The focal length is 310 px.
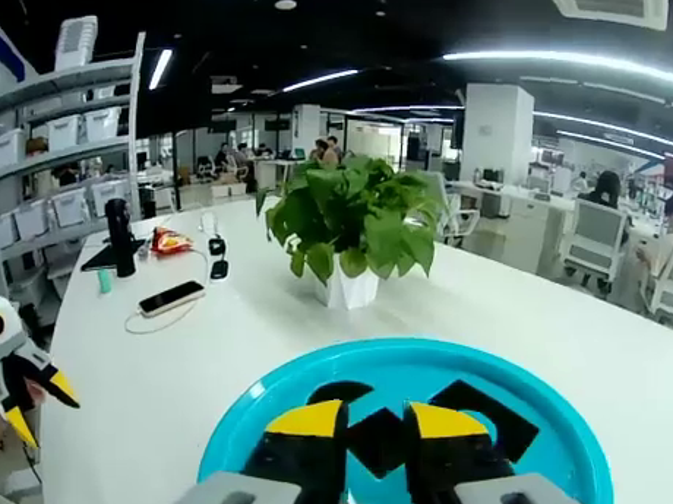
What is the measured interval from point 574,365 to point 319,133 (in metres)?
6.346

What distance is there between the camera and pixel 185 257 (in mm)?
913

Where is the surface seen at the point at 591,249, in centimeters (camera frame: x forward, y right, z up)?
(182.7, 201.8, 5.1)

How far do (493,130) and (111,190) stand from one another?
5.547 metres

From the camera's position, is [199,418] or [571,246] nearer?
[199,418]

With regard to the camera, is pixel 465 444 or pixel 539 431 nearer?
pixel 465 444

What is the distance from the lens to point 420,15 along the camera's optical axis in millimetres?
2520

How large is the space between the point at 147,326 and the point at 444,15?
11.824 feet

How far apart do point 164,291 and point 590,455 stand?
83.2 cm

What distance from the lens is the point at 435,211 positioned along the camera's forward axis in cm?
57.1

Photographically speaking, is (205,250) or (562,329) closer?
(562,329)

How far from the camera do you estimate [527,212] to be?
101.00 inches

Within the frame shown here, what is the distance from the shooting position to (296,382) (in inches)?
6.61

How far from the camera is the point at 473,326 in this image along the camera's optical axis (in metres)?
0.568

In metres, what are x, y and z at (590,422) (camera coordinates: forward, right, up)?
(0.283, 0.370, -0.253)

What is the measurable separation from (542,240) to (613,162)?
3520 mm

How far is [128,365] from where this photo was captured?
0.426 m

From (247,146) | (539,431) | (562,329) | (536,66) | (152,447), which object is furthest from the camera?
(247,146)

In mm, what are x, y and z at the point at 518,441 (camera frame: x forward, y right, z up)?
(121, 96, -103)

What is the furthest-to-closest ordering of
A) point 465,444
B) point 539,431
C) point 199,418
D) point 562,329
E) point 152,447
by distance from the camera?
point 562,329, point 199,418, point 152,447, point 539,431, point 465,444

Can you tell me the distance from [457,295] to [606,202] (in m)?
2.201

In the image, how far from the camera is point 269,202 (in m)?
1.773

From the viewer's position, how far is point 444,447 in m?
0.072
